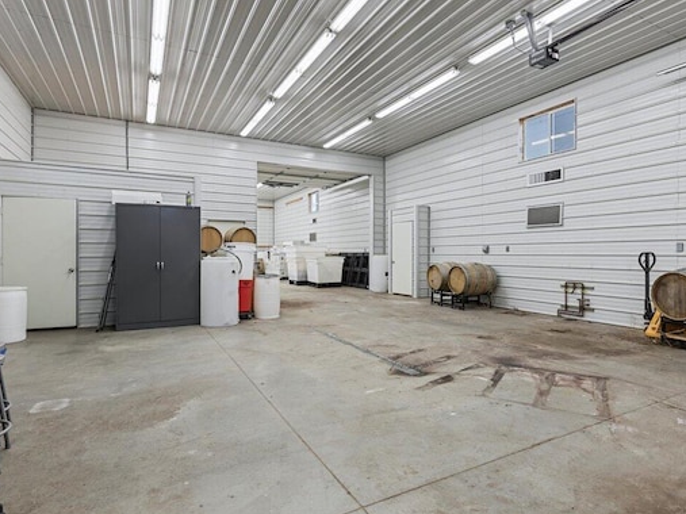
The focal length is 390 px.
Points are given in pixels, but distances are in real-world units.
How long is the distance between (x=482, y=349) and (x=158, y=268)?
5.09 metres

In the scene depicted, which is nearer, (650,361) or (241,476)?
(241,476)

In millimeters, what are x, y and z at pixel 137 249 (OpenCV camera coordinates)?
(-3200, -109, 6332)

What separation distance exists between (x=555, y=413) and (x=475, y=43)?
219 inches

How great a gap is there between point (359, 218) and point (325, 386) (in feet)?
36.8

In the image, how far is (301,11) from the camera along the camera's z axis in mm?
5470

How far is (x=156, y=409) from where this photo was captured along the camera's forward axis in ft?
10.6

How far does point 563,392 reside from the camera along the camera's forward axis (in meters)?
3.37

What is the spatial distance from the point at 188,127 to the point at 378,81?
552 cm

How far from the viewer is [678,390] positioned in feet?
11.1

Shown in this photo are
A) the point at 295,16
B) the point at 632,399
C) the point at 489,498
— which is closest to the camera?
the point at 489,498

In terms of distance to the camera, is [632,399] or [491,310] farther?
[491,310]

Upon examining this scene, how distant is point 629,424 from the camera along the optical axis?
2.73m

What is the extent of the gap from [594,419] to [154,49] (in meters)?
7.64

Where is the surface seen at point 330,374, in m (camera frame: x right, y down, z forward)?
(-0.12, 1.23, 4.07)

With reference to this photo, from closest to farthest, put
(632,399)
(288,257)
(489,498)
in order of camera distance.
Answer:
(489,498) → (632,399) → (288,257)

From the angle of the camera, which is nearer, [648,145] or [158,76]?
[648,145]

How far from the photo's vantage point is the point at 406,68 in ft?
23.0

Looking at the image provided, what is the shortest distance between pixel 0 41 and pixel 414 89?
22.5ft

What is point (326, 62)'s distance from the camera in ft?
22.4

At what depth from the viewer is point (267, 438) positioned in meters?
2.65

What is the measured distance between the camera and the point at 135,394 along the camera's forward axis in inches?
141

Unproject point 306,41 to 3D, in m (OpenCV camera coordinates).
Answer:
(-0.55, -3.35, 6.19)
